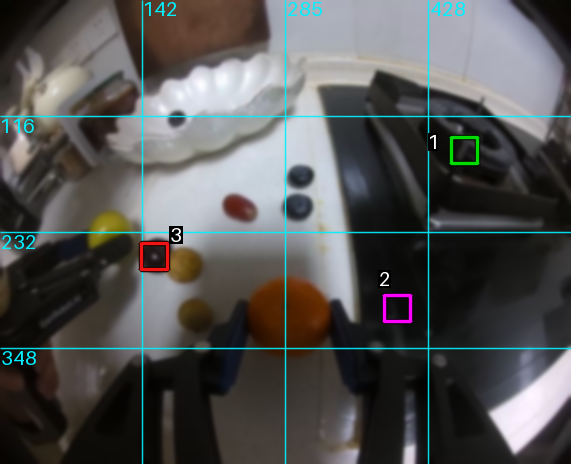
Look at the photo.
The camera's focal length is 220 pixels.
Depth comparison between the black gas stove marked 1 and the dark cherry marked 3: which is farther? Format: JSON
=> {"result": "dark cherry"}
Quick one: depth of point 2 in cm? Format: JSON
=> {"result_cm": 11.9}
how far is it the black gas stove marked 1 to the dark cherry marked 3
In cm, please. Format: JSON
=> {"result_cm": 23.1}
